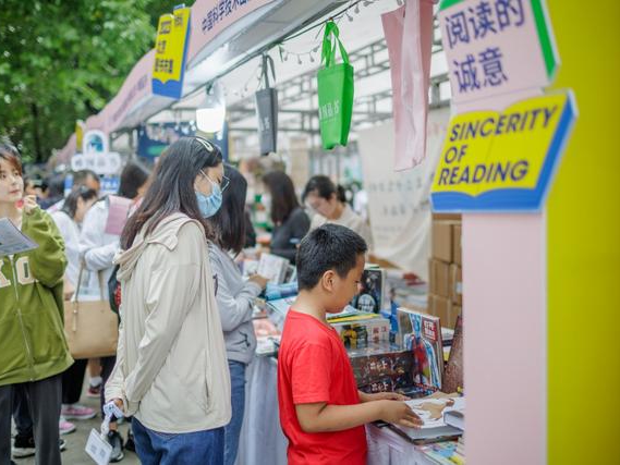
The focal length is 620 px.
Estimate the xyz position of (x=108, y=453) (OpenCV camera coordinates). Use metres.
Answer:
(-0.71, 0.77, 2.16)

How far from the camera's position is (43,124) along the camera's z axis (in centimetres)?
1627

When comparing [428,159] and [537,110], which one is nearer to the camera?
[537,110]

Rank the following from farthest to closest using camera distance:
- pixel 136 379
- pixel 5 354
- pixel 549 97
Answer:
pixel 5 354 > pixel 136 379 > pixel 549 97

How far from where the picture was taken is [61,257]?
321cm

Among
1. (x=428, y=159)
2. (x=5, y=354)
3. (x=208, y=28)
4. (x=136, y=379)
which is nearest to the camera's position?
(x=136, y=379)

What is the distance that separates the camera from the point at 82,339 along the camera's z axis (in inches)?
163

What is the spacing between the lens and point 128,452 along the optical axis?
4321 millimetres

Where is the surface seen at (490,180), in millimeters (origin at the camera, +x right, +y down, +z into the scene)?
(420, -122, 1447)

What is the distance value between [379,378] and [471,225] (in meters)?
1.25

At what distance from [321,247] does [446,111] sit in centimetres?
417

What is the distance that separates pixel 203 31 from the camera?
379 cm

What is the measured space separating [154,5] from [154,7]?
2cm

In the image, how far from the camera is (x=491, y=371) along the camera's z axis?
155 centimetres

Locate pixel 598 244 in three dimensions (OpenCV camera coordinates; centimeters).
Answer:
(66, 3, 144)

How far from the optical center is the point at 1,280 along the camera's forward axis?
3.11 metres

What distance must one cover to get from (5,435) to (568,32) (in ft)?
10.3

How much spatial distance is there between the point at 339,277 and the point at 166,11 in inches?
524

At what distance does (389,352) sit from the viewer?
8.80ft

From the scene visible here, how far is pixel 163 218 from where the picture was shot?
7.06ft

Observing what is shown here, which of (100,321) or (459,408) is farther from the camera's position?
(100,321)

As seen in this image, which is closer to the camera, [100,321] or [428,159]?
[100,321]

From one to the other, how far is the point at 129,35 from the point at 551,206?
36.0 feet
